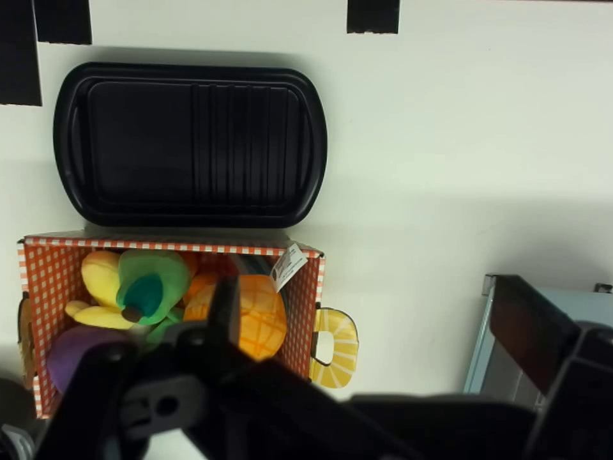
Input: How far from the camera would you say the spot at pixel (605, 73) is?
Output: about 48.9 cm
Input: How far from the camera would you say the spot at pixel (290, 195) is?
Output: about 48.6 cm
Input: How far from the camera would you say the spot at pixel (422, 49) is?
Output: about 46.2 cm
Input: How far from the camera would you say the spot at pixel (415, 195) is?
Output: about 50.6 cm
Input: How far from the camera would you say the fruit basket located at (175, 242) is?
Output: about 40.7 cm
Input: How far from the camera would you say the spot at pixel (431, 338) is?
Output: about 56.4 cm
